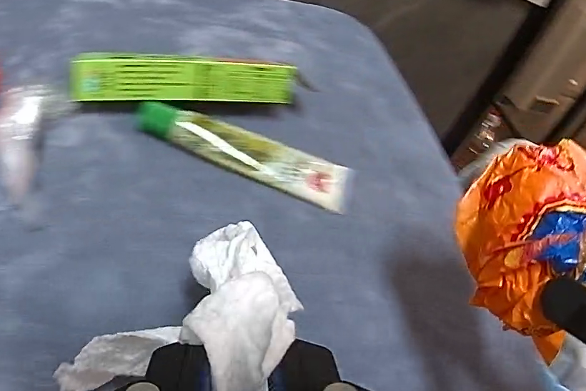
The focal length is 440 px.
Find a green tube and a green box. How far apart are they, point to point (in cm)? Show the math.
Green tube: at (234, 148), depth: about 27.7 cm
Green box: at (98, 77), depth: about 26.9 cm
Gap across the image: about 10.0 cm
Depth gap = 27.7 - 26.9 = 0.8 cm
Straight-line distance = sqrt(gap across the image^2 + depth gap^2) = sqrt(10.0^2 + 0.8^2) = 10.0 cm
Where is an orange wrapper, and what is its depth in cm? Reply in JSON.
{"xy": [527, 216], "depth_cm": 15.2}
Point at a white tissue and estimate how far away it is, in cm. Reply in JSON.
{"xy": [241, 322], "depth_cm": 10.2}
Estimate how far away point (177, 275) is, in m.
0.23
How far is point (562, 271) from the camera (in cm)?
13.6
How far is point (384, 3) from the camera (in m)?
0.72
